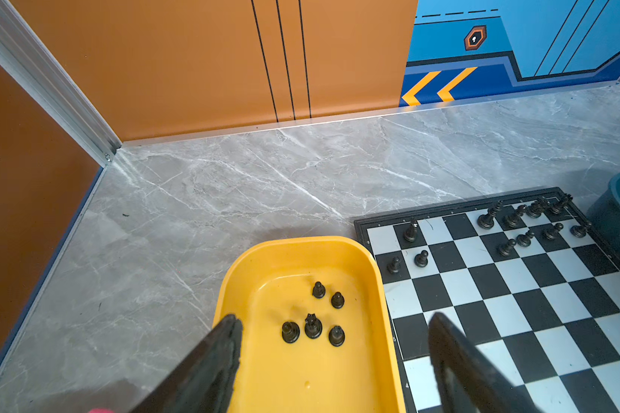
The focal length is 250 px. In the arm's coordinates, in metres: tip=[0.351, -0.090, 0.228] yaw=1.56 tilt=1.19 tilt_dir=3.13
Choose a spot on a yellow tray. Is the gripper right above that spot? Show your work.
Yellow tray: at (304, 376)
Going straight down, the gripper lands at: (332, 388)
Gap right in the picture ≈ -0.029 m
Gap up in the picture ≈ 0.010 m
Picture right, in the arm's axes = (cos(yaw), sin(yaw)) = (cos(1.56), sin(1.56)) = (0.011, 1.000)
Picture up, in the arm's axes = (-sin(yaw), cos(yaw)) = (-1.000, 0.011)
Move = gap right * picture right + gap up * picture up = -0.029 * (0.011, 1.000) + 0.010 * (-1.000, 0.011) = (-0.010, -0.029) m
New position = tip + move = (0.351, -0.090) + (-0.010, -0.029) = (0.341, -0.119) m
Distance to move = sqrt((-0.010)^2 + (-0.029)^2) = 0.031 m
Lined up (within 0.02 m)? 0.031 >= 0.02, so no
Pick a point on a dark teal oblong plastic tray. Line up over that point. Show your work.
Dark teal oblong plastic tray: at (617, 210)
Going straight down, the gripper lands at: (332, 388)
Gap right in the picture ≈ 0.355 m
Gap up in the picture ≈ 0.155 m
Picture right, in the arm's axes = (cos(yaw), sin(yaw)) = (cos(1.56), sin(1.56)) = (0.011, 1.000)
Picture up, in the arm's axes = (-sin(yaw), cos(yaw)) = (-1.000, 0.011)
Move = gap right * picture right + gap up * picture up = 0.355 * (0.011, 1.000) + 0.155 * (-1.000, 0.011) = (-0.151, 0.357) m
New position = tip + move = (0.351, -0.090) + (-0.151, 0.357) = (0.200, 0.267) m
Distance to move = sqrt((-0.151)^2 + 0.357^2) = 0.388 m
Lined up already (within 0.02 m)? 0.388 >= 0.02, so no
